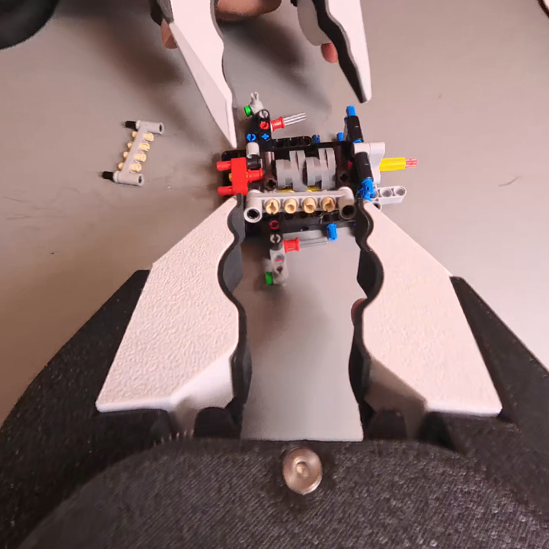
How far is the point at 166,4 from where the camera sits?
150 mm

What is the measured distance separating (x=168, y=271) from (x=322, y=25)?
167 millimetres

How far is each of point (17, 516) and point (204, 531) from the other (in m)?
0.028

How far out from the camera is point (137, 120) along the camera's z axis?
8.75 inches

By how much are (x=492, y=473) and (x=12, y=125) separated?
1.022 feet

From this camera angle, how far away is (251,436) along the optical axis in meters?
0.174

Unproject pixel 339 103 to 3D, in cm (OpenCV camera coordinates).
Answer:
(4.6, -12.1, 22.0)

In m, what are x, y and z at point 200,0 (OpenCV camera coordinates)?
(-0.035, -0.133, 0.151)

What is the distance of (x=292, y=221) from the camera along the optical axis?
181 millimetres

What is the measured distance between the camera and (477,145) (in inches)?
7.94

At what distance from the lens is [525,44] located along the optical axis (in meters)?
0.220

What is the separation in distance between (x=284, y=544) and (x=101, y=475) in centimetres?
2.8

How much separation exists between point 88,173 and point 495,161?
26.1 cm

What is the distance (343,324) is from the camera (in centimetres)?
18.2

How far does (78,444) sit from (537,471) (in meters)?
0.074

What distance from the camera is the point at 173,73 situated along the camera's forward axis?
9.43 inches

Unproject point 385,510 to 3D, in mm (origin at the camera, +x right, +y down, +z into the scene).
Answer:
(15, 31, 49)

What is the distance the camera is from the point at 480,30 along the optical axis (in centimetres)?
22.7
